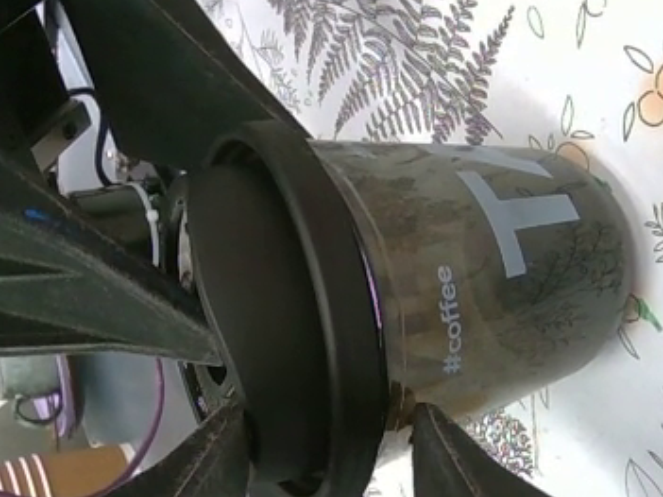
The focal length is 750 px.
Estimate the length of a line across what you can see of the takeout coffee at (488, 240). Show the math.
Physical span ≈ 6.1 cm
Endpoints: (458, 147), (538, 389)
Span in pixels = √((538 - 458)² + (389 - 147)²) = 255 px
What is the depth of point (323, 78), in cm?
31.0
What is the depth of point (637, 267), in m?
0.196
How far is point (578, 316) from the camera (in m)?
0.177
